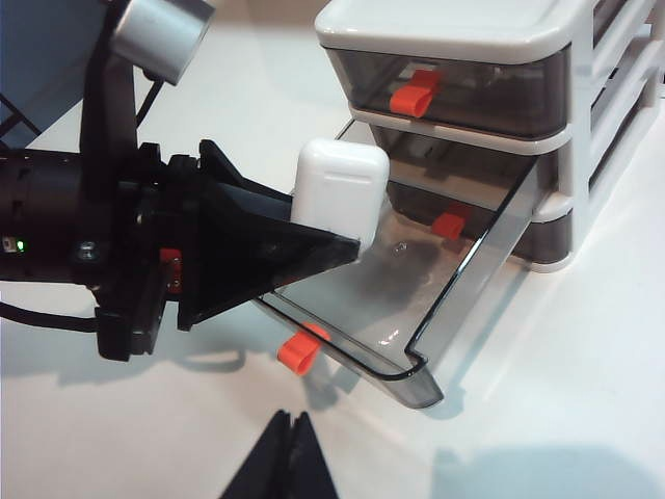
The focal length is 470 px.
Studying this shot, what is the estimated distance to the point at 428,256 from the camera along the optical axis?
0.33 meters

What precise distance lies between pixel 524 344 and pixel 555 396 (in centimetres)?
3.2

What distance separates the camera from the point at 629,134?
1.020ft

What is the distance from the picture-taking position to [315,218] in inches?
8.58

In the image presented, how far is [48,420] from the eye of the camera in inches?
14.36

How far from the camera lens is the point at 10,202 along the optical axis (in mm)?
178

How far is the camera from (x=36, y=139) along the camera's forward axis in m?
0.73

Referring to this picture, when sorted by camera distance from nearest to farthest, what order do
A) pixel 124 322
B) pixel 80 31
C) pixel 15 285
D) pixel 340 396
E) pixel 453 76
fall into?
pixel 124 322 < pixel 453 76 < pixel 340 396 < pixel 15 285 < pixel 80 31

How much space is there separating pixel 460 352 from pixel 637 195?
0.495 feet

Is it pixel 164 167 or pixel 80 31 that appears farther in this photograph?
pixel 80 31

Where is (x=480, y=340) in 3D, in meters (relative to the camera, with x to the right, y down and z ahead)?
(0.083, 0.054, 0.278)

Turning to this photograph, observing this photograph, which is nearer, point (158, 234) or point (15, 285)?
point (158, 234)

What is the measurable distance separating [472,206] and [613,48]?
103 millimetres

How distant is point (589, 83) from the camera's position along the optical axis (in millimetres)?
211

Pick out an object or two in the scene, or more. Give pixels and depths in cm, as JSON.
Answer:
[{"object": "drawer", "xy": [457, 292], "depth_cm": 20.2}, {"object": "earphone case", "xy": [338, 191], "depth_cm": 21.4}]

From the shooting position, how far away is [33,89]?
2588 mm

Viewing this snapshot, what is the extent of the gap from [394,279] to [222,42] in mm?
532

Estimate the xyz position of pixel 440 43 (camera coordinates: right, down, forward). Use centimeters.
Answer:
(4.3, -8.7, 20.1)
